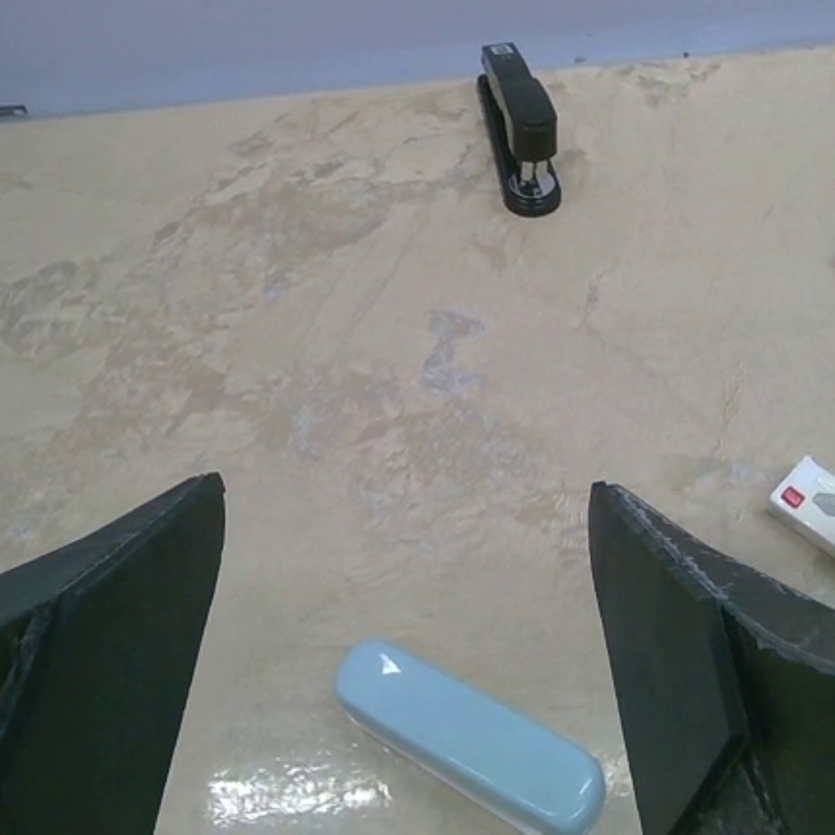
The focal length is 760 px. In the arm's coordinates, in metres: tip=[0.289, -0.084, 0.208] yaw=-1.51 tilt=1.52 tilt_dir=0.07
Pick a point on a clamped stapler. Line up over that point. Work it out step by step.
Clamped stapler: at (519, 111)
Where the gripper would land: (457, 711)
Error right in the picture ≈ 0.042 m
Error up in the picture ≈ 0.328 m
Picture right, in the arm's axes = (cos(yaw), sin(yaw)) = (cos(-1.51), sin(-1.51)) = (0.061, -0.998)
Picture up, in the arm's axes = (-sin(yaw), cos(yaw)) = (0.998, 0.061)
Move = error right × picture right + error up × picture up = 0.042 × (0.061, -0.998) + 0.328 × (0.998, 0.061) = (0.330, -0.022) m
Goal = tip + move = (0.289, -0.084) + (0.330, -0.022) = (0.619, -0.106) m
Length of the move = √(0.330² + (-0.022)²) = 0.331 m
Lined up to begin with (within 0.02 m)? 0.331 ≥ 0.02, so no
